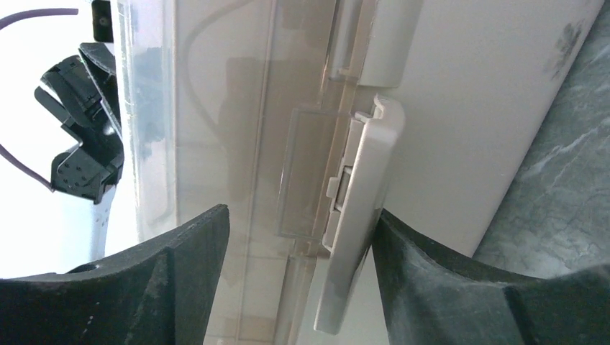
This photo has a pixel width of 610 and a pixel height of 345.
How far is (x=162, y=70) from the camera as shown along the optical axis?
5.56 inches

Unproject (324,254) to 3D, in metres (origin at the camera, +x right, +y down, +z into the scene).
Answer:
(0.007, 0.045, 0.169)

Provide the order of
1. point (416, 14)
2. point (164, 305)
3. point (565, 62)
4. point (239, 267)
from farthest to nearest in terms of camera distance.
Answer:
point (239, 267) > point (565, 62) > point (416, 14) > point (164, 305)

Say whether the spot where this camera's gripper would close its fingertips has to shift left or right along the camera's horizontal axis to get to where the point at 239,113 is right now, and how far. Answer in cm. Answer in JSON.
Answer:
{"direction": "left", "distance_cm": 2.7}

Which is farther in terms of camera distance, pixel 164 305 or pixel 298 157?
pixel 298 157

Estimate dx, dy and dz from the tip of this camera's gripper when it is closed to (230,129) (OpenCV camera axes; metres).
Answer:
(-0.033, -0.039, 0.001)

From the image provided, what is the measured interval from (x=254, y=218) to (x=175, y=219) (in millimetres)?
47

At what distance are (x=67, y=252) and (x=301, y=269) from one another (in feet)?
1.475

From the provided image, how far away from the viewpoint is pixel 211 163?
0.523 feet

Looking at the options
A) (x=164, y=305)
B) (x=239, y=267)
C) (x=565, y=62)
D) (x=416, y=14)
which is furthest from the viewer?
(x=239, y=267)

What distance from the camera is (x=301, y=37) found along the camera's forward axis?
0.421 ft

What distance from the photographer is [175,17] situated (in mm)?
131

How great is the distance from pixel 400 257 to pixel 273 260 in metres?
0.100

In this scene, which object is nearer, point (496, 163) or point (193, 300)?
point (193, 300)

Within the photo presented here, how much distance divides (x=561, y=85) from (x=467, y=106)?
0.171ft

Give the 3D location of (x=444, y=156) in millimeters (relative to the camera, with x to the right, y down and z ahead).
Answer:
(67, -7, 155)

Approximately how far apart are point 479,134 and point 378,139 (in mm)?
80

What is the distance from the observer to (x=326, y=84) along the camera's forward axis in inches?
5.26

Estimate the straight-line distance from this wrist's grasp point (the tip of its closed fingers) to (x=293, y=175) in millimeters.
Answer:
17

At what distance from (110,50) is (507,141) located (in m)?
0.336

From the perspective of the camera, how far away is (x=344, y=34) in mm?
125

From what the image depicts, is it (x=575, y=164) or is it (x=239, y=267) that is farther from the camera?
(x=239, y=267)

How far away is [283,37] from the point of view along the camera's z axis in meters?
0.129

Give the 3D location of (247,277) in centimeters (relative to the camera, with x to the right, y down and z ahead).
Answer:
(-3.9, 6.5, 18.9)

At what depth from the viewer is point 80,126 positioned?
37.1cm

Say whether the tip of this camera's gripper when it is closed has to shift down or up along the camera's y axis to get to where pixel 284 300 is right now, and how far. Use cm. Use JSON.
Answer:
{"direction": "down", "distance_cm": 6.1}

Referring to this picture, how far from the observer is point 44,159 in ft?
2.221
